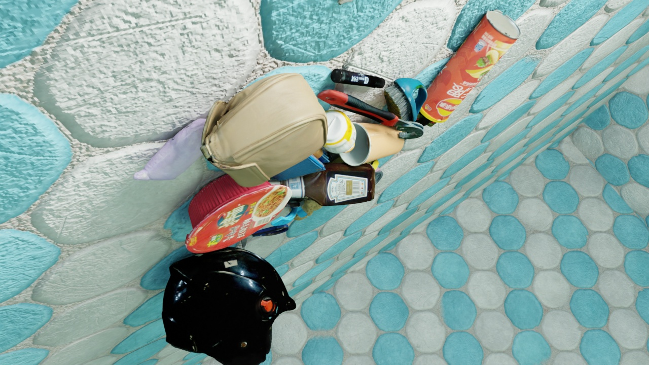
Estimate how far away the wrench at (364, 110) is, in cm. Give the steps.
Opposite edges: (318, 93), (421, 135)
Real size parallel to the image plane ≈ 18.4 cm
Size in the image = √((421 - 318)² + (135 - 93)²) = 111 px
Focal length ≈ 470 px
Distance = focal length × real size / size in the image = 470 × 18.4 / 111 = 77.9 cm
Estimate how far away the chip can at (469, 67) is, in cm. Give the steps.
Opposite edges: (508, 17), (424, 124)
Real size parallel to the image plane ≈ 24.8 cm
Size in the image = √((508 - 424)² + (124 - 17)²) = 136 px
Distance = focal length × real size / size in the image = 470 × 24.8 / 136 = 85.7 cm
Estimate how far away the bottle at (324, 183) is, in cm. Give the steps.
Opposite edges: (273, 183), (375, 183)
Real size parallel to the image plane ≈ 19.0 cm
Size in the image = 375 - 273 = 102 px
Distance = focal length × real size / size in the image = 470 × 19.0 / 102 = 87.5 cm
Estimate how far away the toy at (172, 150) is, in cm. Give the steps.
Opposite edges: (141, 180), (206, 119)
Real size parallel to the image plane ≈ 11.0 cm
Size in the image = √((206 - 141)² + (180 - 119)²) = 89 px
Distance = focal length × real size / size in the image = 470 × 11.0 / 89 = 58.1 cm
